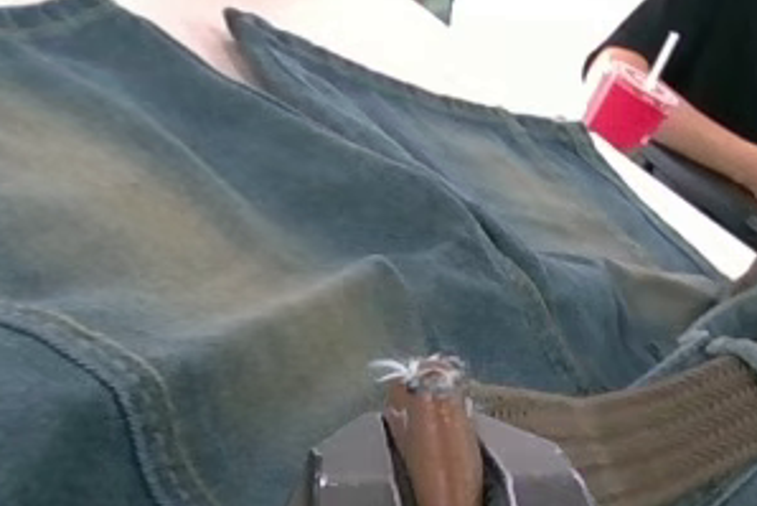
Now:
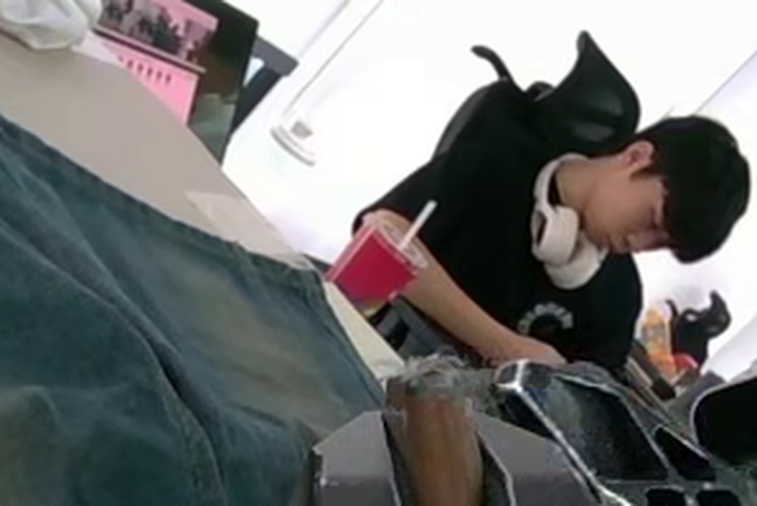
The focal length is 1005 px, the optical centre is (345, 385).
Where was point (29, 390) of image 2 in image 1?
[370, 258]
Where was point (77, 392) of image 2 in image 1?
[406, 257]
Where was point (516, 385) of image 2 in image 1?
moved
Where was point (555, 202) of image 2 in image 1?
out of view
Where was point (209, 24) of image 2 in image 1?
out of view
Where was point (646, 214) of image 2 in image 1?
out of view
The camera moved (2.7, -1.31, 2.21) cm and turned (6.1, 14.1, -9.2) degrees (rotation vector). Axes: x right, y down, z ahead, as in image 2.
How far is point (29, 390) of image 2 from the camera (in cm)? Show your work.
Same point in image 1: (370, 258)
Lens distortion: small
Corrected for the turn = (370, 258) rotated by (-6.1, -14.1, 9.2) degrees = (133, 350)
Parallax in x = 133 − 29 = 104 px
Pixels from centre = 133 − 345 = -212 px
Depth = (focal length × move right − pixels from centre × move ahead) / parallax = (1005 × 2.7 − (-212) × 2.21) / 104 = (2713.5 − (-468.52)) / 104 = 3182.02 / 104 = 30.6 cm
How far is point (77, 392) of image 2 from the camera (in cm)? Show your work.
Same point in image 1: (406, 257)
Lens distortion: small
Corrected for the turn = (406, 257) rotated by (-6.1, -14.1, 9.2) degrees = (169, 355)
Parallax in x = 169 − 77 = 92 px
Pixels from centre = 169 − 345 = -176 px
Depth = (focal length × move right − pixels from centre × move ahead) / parallax = (1005 × 2.7 − (-176) × 2.21) / 92 = (2713.5 − (-388.96)) / 92 = 3102.46 / 92 = 33.7 cm
